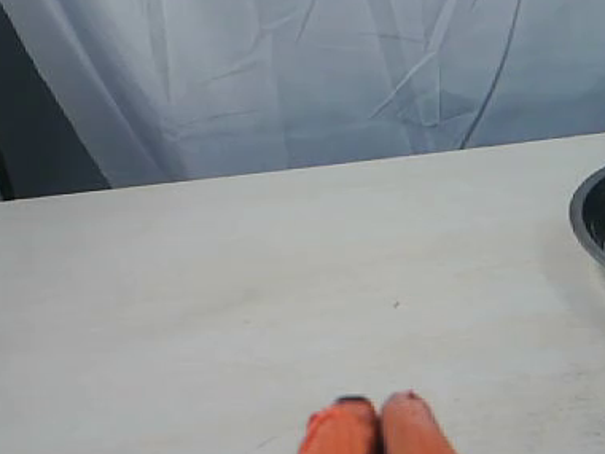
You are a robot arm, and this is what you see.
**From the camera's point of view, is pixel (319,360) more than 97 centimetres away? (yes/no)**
no

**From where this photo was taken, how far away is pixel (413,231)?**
Around 60.1 centimetres.

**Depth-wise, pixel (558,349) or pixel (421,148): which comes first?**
Pretty sure it's pixel (558,349).

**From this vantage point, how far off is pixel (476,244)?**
It's 57.1 centimetres away.

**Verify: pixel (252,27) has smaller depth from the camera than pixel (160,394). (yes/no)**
no

